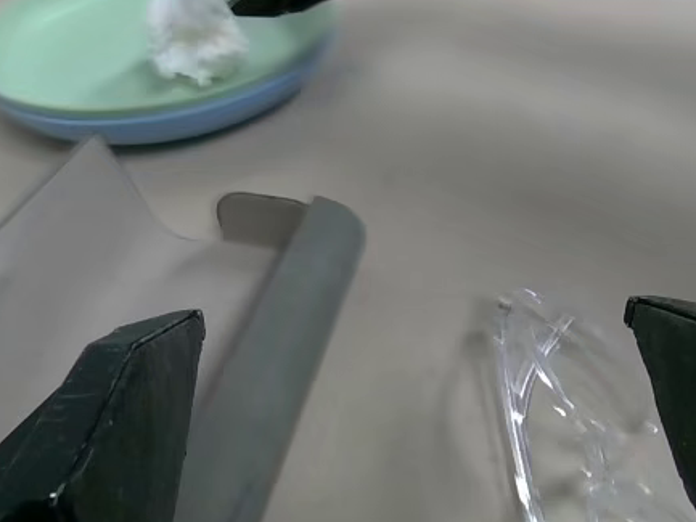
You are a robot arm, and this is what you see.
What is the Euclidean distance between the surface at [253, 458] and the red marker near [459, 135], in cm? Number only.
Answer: No red marker visible
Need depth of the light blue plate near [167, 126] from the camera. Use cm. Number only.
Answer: 27.3
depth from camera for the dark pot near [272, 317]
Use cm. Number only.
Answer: No dark pot in view
